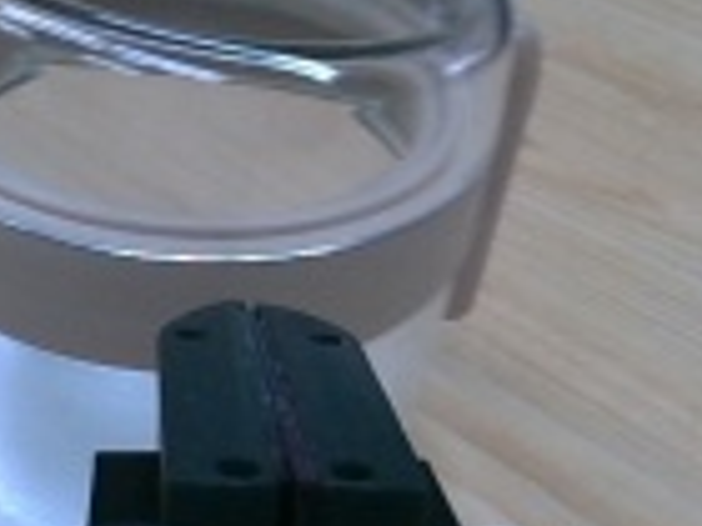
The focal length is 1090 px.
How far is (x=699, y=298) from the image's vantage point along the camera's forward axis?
280mm

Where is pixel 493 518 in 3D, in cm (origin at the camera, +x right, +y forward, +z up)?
(2.6, 21.1, -4.9)

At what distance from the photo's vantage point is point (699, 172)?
32.7 centimetres

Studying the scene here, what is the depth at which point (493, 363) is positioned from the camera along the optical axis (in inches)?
9.75

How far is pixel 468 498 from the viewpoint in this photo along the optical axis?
214mm

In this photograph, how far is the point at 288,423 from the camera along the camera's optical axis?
0.293ft

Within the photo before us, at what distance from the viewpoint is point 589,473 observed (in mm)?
226

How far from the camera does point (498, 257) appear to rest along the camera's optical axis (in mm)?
279

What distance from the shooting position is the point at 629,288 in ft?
0.91

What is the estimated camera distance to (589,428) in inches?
9.31
